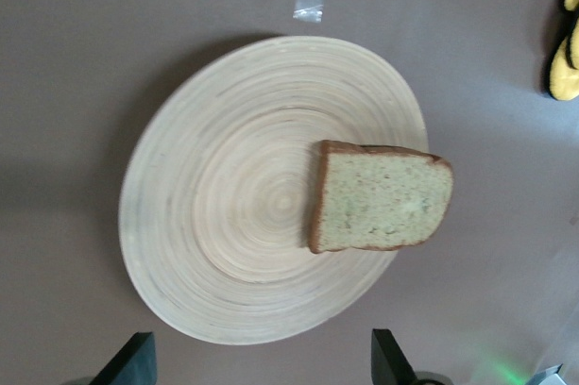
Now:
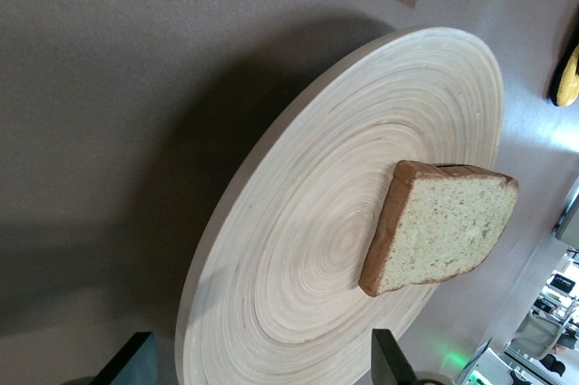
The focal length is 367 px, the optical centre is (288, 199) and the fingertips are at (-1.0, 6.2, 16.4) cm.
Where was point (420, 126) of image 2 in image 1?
[333, 112]
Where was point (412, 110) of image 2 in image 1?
[316, 98]
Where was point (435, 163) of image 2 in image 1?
[364, 144]
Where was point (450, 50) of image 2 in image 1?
[322, 51]
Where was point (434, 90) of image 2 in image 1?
[329, 82]
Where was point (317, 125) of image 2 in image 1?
[210, 106]
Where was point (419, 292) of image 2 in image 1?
[375, 262]
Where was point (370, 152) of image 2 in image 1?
[286, 130]
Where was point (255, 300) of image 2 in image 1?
[196, 233]
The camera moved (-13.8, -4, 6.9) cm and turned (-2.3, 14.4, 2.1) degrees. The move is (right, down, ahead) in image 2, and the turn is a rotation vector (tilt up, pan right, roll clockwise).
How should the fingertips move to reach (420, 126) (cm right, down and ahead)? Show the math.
Same point in image 1: (333, 112)
Lens distortion: small
Without the rotation = (333, 112) rotated by (2.3, -14.4, -2.1) degrees = (237, 96)
Shift in x = 237 - 420 = -183 px
Pixels from centre = 237 - 288 = -51 px
Depth = (focal length · move right - pixels from centre · move ahead) / shift = (367 · (-13.8) - (-51) · 6.9) / (-183) = (-5064.6 - (-351.9)) / (-183) = -4712.7 / (-183) = 25.8 cm
Right of the camera = (x - centre x) · depth / focal length = (420 - 288) · 25.8 / 367 = 9.3 cm
Down from the camera = (y - centre y) · depth / focal length = (126 - 199) · 25.8 / 367 = -5.1 cm
Offset = (right, down, depth) - fingertips = (9.3, -5.1, 25.8) - (-1.0, 6.2, 16.4) = (10.3, -11.3, 9.4) cm
Would the fingertips close on that exact spot? no
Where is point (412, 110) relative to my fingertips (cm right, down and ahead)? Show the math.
Same point in image 1: (316, 98)
Lens distortion: small
Without the rotation = (316, 98) rotated by (2.3, -14.4, -2.1) degrees = (219, 81)
Shift in x = 219 - 412 = -193 px
Pixels from centre = 219 - 288 = -69 px
Depth = (focal length · move right - pixels from centre · move ahead) / shift = (367 · (-13.8) - (-69) · 6.9) / (-193) = (-5064.6 - (-476.1)) / (-193) = -4588.5 / (-193) = 23.8 cm
Right of the camera = (x - centre x) · depth / focal length = (412 - 288) · 23.8 / 367 = 8.0 cm
Down from the camera = (y - centre y) · depth / focal length = (110 - 199) · 23.8 / 367 = -5.8 cm
Offset = (right, down, depth) - fingertips = (8.0, -5.8, 23.8) - (-1.0, 6.2, 16.4) = (9.0, -12.0, 7.4) cm
Would the fingertips close on that exact spot? no
